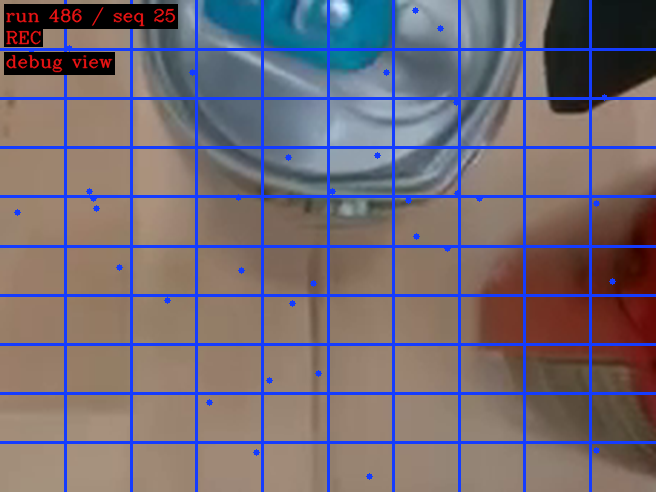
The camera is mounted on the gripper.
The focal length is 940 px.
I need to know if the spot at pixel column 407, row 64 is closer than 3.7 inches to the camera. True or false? false
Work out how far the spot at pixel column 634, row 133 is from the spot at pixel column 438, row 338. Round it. about 3 inches
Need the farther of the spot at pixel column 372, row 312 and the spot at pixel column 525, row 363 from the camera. the spot at pixel column 372, row 312
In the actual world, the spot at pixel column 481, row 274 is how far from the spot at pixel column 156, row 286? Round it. about 3 inches
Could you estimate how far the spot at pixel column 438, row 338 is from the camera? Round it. about 10 inches
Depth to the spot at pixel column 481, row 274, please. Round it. about 10 inches
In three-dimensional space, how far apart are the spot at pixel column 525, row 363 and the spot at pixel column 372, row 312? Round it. about 2 inches
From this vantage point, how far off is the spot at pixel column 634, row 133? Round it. about 10 inches
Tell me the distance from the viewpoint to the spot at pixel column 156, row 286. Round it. about 10 inches
